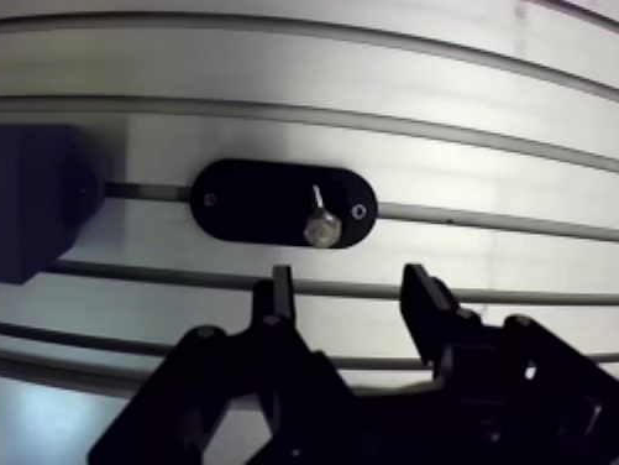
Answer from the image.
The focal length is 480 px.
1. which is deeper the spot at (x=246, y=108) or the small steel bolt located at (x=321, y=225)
The spot at (x=246, y=108)
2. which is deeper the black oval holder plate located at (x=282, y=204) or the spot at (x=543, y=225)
The spot at (x=543, y=225)
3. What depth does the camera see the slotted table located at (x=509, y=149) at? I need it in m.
Approximately 0.282 m
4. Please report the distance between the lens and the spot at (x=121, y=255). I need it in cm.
Approximately 26.6 cm
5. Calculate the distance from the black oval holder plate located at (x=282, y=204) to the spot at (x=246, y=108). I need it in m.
Approximately 0.059 m
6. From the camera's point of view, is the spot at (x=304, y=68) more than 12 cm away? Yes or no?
Yes
